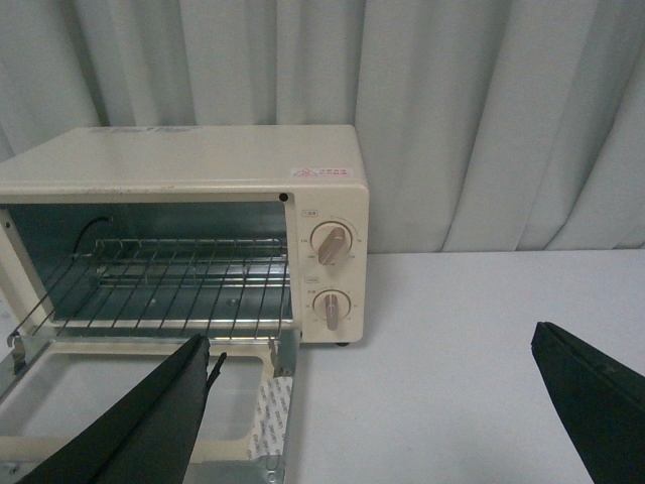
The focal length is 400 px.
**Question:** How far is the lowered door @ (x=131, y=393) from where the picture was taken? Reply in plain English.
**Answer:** Around 7.7 centimeters.

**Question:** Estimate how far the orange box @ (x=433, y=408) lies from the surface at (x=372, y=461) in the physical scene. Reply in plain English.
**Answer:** The camera can't see the orange box from here.

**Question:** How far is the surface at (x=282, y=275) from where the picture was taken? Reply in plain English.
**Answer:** Depth: 48.6 centimeters.

